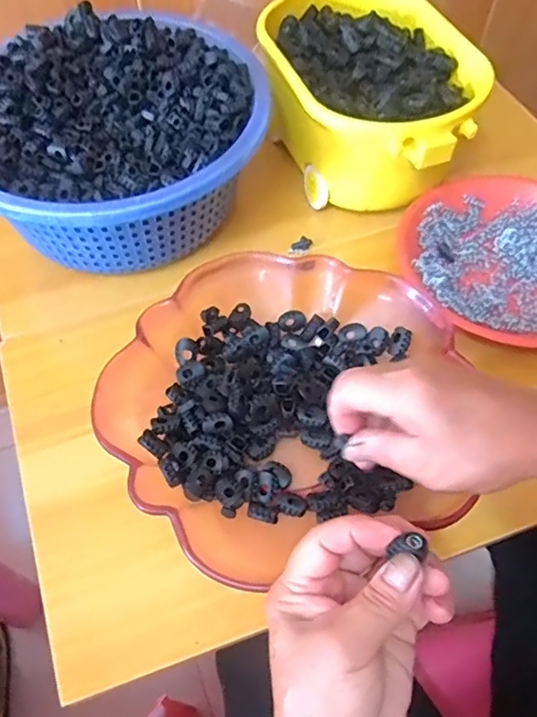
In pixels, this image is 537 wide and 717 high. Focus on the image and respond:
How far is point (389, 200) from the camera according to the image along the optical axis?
1.726ft

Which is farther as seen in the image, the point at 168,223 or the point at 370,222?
the point at 370,222

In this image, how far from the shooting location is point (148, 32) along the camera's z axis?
516mm

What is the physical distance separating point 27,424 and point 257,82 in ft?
1.127

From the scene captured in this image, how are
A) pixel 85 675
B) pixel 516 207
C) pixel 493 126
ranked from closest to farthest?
pixel 85 675
pixel 516 207
pixel 493 126

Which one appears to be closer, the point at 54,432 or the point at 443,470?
the point at 443,470

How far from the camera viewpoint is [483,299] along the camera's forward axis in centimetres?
48.2

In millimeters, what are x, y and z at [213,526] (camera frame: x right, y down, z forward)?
(-38, 115, 356)

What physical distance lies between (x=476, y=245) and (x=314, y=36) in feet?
0.830

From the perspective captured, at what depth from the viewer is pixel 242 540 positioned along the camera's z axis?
35.5 cm

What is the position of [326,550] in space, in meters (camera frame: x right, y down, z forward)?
(0.028, 0.095, 0.259)

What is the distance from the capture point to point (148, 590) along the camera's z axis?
355 mm

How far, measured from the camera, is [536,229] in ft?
1.709

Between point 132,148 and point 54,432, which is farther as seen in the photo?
point 132,148

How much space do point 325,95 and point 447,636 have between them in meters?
0.510

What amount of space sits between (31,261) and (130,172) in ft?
0.527

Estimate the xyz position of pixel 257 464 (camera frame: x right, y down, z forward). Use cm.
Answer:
(-0.9, 7.8, 38.9)

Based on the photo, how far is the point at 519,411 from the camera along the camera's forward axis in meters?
0.267

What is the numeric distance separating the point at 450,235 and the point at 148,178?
27.4cm

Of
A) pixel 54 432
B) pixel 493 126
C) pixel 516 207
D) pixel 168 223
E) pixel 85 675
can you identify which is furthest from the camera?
pixel 493 126

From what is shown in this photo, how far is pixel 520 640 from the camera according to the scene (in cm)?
53.5

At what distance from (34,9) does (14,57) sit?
0.093m

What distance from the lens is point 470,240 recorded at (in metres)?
0.523
